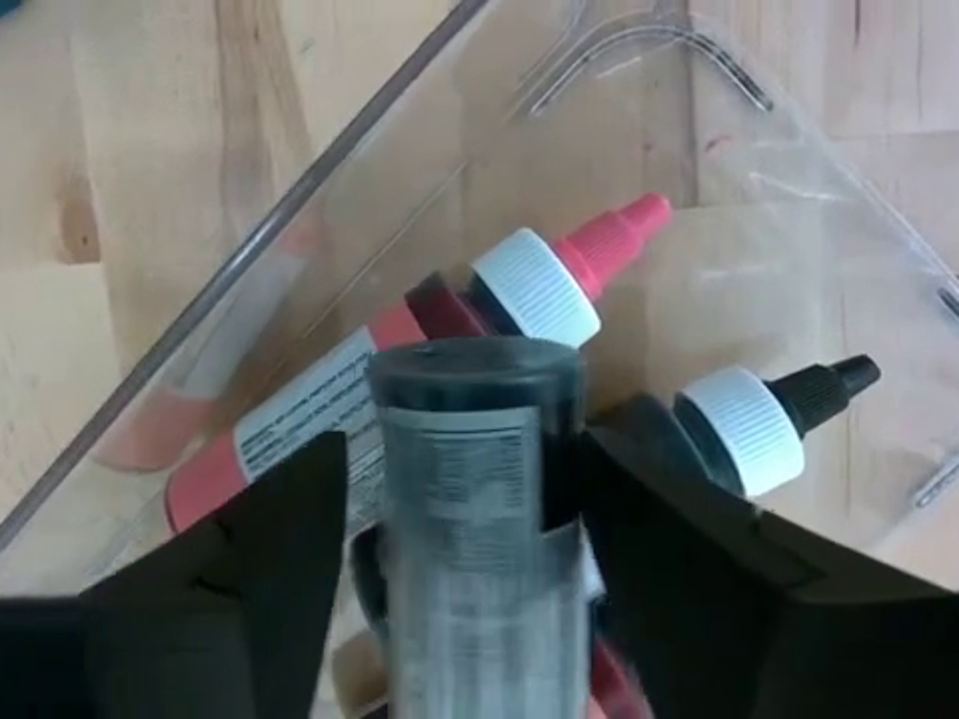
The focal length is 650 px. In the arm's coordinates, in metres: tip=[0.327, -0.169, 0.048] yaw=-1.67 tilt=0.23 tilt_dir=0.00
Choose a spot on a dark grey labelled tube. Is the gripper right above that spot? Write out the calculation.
Dark grey labelled tube: at (478, 498)
Spot straight below the gripper: (480, 465)
Gap right in the picture ≈ -0.001 m
Gap up in the picture ≈ 0.002 m
Picture right, in the arm's axes = (cos(yaw), sin(yaw)) = (cos(-1.67), sin(-1.67)) = (-0.099, -0.995)
Picture up, in the arm's axes = (-sin(yaw), cos(yaw)) = (0.995, -0.099)
Move = gap right * picture right + gap up * picture up = -0.001 * (-0.099, -0.995) + 0.002 * (0.995, -0.099) = (0.002, 0.001) m
Goal = tip + move = (0.327, -0.169) + (0.002, 0.001) = (0.329, -0.168) m
Distance to move = sqrt(0.002^2 + 0.001^2) = 0.002 m
Lined up (within 0.02 m)? 0.002 < 0.02, so yes
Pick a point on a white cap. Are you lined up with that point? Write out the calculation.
White cap: at (536, 286)
Spot straight below the gripper: (480, 465)
Gap right in the picture ≈ 0.012 m
Gap up in the picture ≈ 0.029 m
Picture right, in the arm's axes = (cos(yaw), sin(yaw)) = (cos(-1.67), sin(-1.67)) = (-0.099, -0.995)
Picture up, in the arm's axes = (-sin(yaw), cos(yaw)) = (0.995, -0.099)
Move = gap right * picture right + gap up * picture up = 0.012 * (-0.099, -0.995) + 0.029 * (0.995, -0.099) = (0.028, -0.015) m
Goal = tip + move = (0.327, -0.169) + (0.028, -0.015) = (0.355, -0.184) m
Distance to move = sqrt(0.028^2 + (-0.015)^2) = 0.032 m
Lined up (within 0.02 m)? 0.032 >= 0.02, so no
